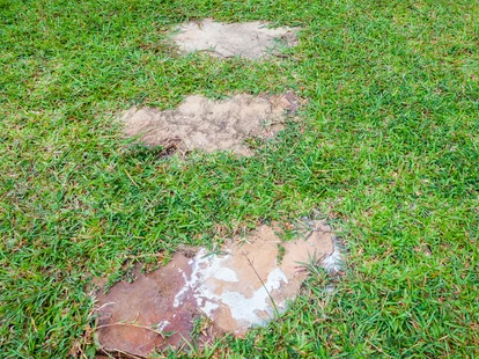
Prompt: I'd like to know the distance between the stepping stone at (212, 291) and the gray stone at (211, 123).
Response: approximately 0.49 m

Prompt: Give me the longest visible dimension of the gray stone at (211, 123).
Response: approximately 0.43 m

